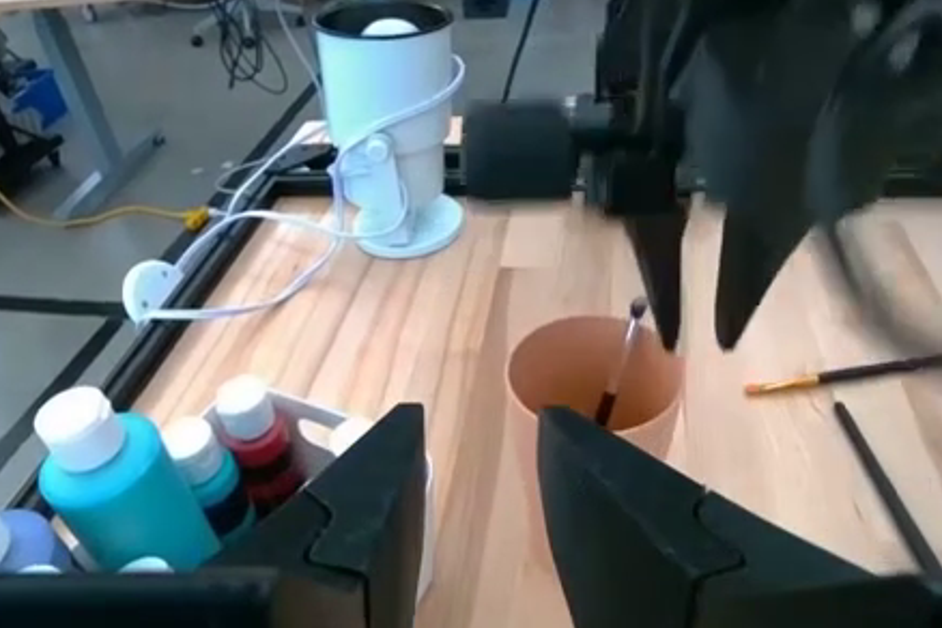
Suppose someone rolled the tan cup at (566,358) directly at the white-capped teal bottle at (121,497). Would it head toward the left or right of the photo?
left
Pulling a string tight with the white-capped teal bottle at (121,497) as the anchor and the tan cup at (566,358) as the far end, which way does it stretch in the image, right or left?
right
